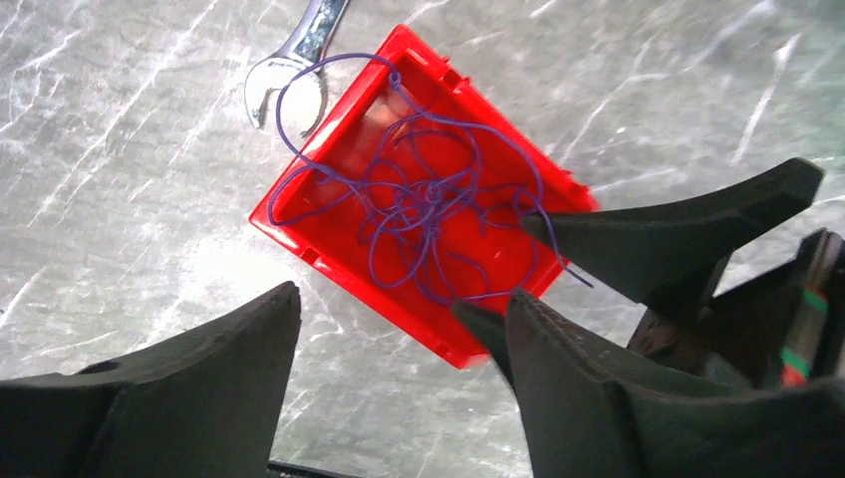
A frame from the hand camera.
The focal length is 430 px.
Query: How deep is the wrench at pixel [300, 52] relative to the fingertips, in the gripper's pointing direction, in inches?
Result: 6.8 in.
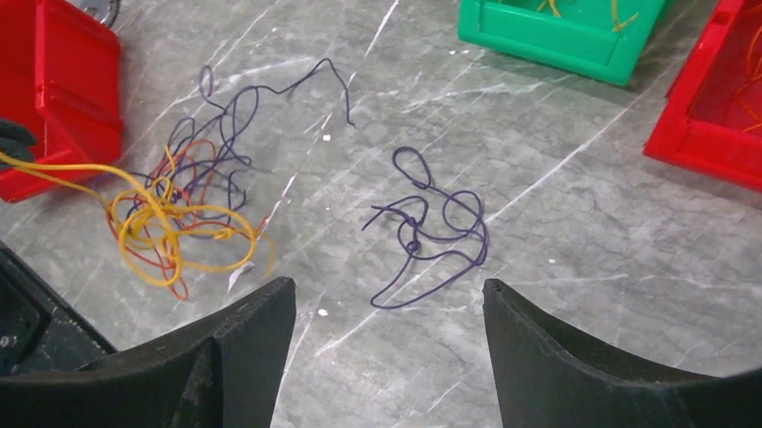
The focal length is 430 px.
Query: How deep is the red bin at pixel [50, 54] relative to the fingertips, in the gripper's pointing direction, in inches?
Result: 10.6 in.
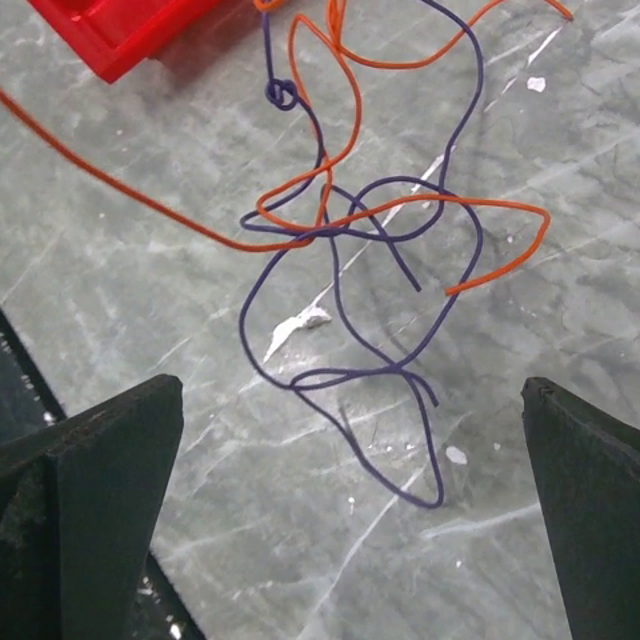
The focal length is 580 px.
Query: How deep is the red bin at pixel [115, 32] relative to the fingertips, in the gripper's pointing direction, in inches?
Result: 7.0 in.
